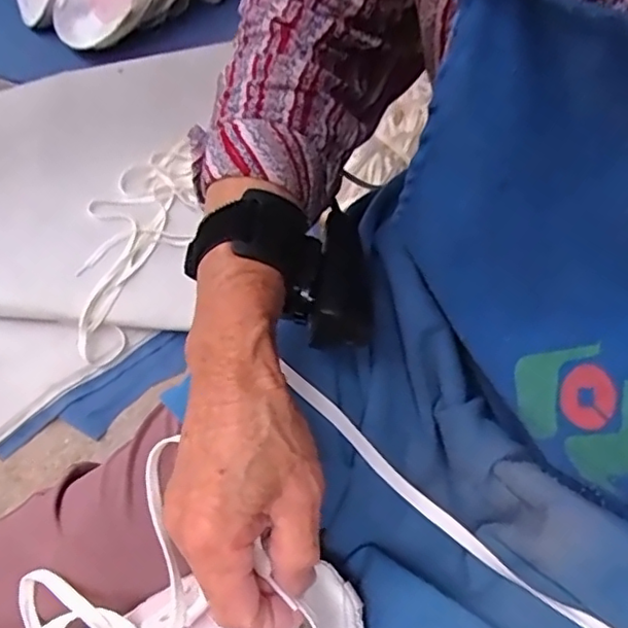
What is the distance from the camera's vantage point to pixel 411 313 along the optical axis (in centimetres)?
35.6

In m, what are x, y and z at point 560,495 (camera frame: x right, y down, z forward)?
(0.116, 0.089, 0.306)

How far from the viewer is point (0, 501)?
2.093 feet

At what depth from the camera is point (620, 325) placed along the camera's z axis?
24.0cm

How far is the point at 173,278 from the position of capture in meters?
0.784

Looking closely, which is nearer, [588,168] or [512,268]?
[588,168]

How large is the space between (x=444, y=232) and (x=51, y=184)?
2.245ft

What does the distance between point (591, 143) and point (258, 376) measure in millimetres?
144

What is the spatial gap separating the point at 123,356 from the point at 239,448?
53.0 centimetres

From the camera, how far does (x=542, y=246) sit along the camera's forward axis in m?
0.256

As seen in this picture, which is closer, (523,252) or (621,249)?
(621,249)

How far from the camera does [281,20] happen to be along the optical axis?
1.033 feet

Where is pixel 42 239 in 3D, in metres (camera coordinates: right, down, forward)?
(-0.357, -0.095, 0.783)

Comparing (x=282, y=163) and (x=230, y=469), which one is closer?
(x=230, y=469)

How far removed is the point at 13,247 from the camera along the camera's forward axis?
0.769 metres

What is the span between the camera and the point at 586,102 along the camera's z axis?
211 millimetres

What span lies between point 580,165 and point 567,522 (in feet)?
0.550

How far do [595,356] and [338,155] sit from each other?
6.42 inches

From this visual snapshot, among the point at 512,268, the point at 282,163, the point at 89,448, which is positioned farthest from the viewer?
the point at 89,448

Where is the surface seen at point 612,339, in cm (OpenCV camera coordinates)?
(10.8, 1.1, 24.5)

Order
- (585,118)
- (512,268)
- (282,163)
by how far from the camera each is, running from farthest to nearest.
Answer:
(282,163) → (512,268) → (585,118)

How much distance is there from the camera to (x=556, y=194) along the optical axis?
24.0cm

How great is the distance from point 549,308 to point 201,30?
966 millimetres
